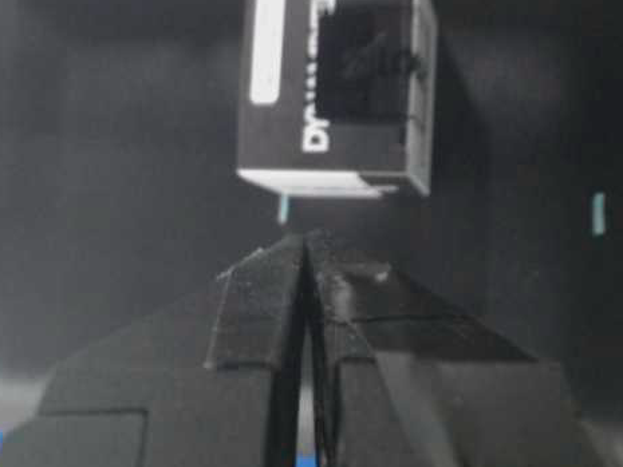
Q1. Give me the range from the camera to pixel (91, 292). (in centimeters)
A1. That's 30.1 centimeters.

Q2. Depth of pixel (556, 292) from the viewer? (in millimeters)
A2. It's about 270 millimeters away.

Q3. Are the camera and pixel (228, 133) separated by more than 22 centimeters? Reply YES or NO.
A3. YES

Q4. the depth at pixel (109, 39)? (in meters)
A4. 0.309 meters from the camera.

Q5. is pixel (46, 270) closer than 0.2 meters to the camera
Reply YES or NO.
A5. NO

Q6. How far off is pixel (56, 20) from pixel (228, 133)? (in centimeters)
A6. approx 8.0 centimeters

